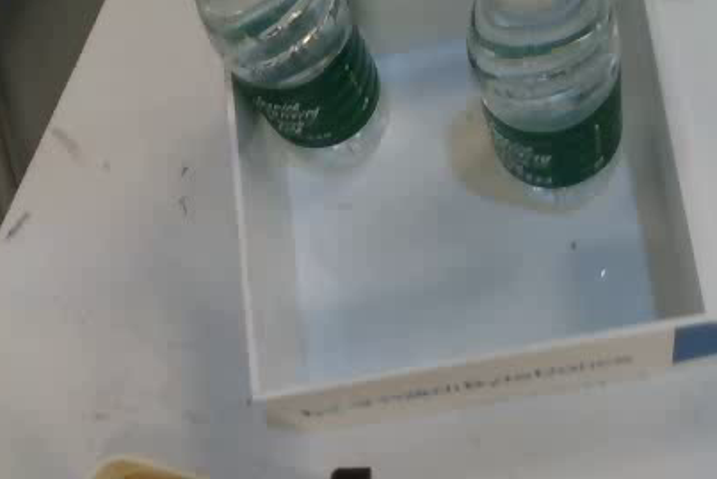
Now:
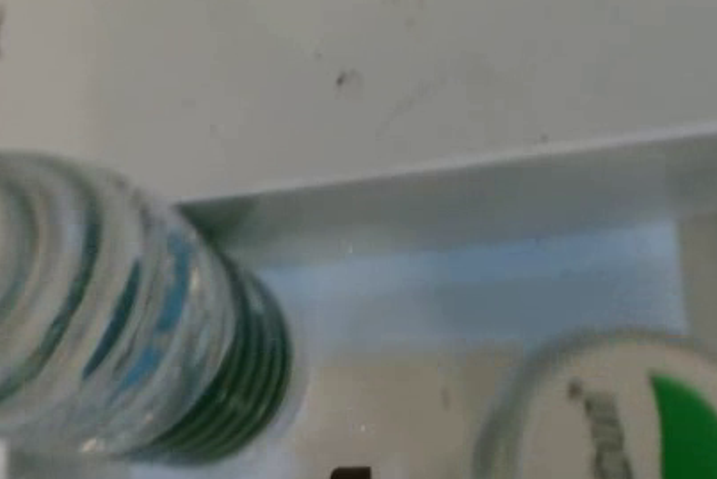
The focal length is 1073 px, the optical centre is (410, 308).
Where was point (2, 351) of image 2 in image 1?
out of view
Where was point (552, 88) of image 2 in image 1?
out of view
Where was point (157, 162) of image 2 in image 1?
hidden
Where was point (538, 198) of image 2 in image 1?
out of view
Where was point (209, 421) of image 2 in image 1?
[339, 83]
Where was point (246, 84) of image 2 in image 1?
out of view
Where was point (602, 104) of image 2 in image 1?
out of view
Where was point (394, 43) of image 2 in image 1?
out of view
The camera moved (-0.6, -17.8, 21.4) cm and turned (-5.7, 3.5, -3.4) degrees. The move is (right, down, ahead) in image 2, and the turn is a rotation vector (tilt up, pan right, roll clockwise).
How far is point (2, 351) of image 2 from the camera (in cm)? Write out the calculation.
In image 1: out of view, so can't triangulate
Depth ≈ 18.2 cm
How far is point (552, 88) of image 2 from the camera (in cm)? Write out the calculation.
In image 1: out of view, so can't triangulate
Depth ≈ 34.3 cm
